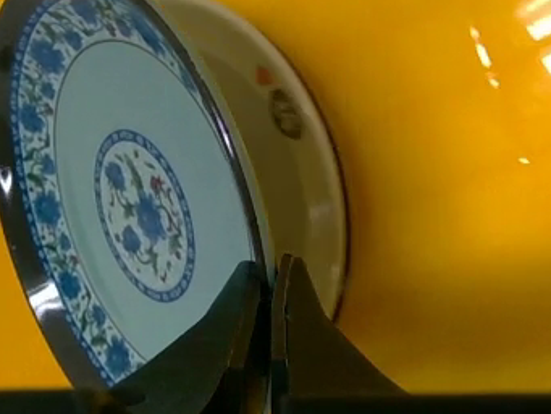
Q1. How far is the cream plate at (x=304, y=178) from where the picture was taken?
A1. 0.200 m

Q2. How far is the spot at (x=500, y=363) from where the picture was taken?
A2. 0.193 m

Q3. How far is the spot at (x=220, y=366) from where the picture was taken?
A3. 0.086 m

Q4. How far is the spot at (x=89, y=338) from where the picture was taken?
A4. 0.221 m

